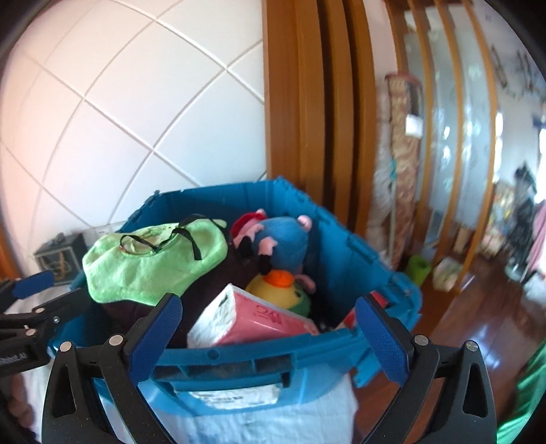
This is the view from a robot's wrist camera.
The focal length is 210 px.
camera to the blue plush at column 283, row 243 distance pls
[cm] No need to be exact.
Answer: 31 centimeters
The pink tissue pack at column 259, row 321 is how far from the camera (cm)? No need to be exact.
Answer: 16 centimeters
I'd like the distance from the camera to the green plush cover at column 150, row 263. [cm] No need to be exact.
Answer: 21 centimeters
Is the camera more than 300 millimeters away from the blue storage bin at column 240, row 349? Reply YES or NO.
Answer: NO
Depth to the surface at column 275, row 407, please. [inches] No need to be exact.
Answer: 11 inches
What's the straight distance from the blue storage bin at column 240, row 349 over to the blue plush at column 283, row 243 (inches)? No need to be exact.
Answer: 7 inches
